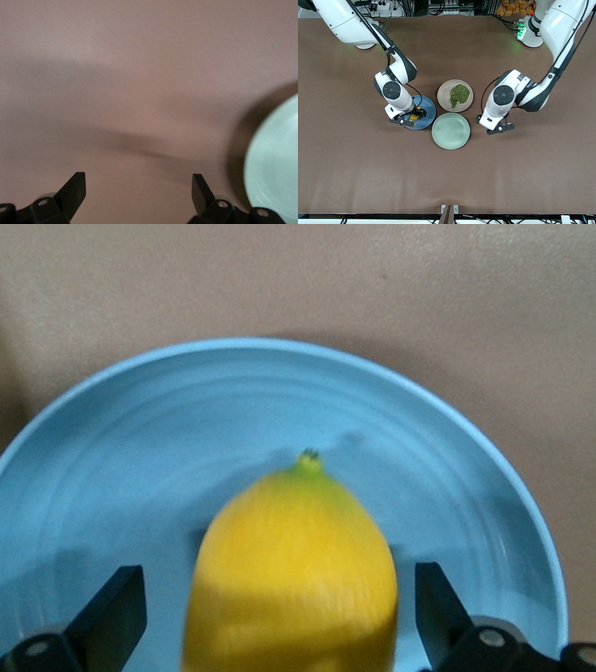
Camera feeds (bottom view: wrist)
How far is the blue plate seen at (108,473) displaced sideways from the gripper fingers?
Left 6.2 cm

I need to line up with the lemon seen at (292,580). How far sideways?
Right 0.5 cm

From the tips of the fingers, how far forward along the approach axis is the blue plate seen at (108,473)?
Roughly 0.6 cm

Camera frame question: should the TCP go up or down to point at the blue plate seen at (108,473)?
Up

